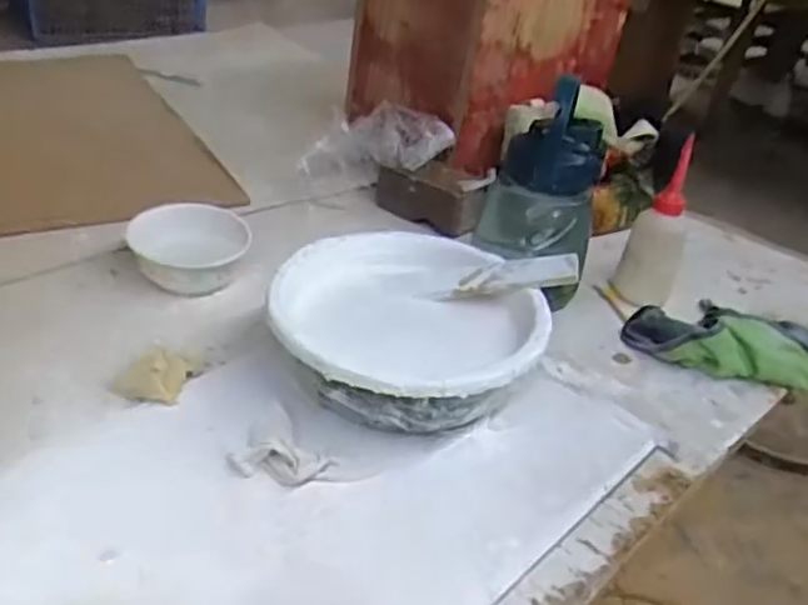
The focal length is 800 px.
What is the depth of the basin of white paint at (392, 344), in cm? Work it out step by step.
Edge pixels: (269, 328), (552, 328)
Real span ≈ 23.1 cm
Span in the image = 552 - 269 = 283 px
Depth = focal length * real span / span in the image = 800 * 23.1 / 283 = 65.3 cm
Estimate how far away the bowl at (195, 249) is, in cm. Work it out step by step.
Edge pixels: (125, 239), (251, 239)
Real span ≈ 12.2 cm
Span in the image = 251 - 125 = 126 px
Depth = focal length * real span / span in the image = 800 * 12.2 / 126 = 77.5 cm
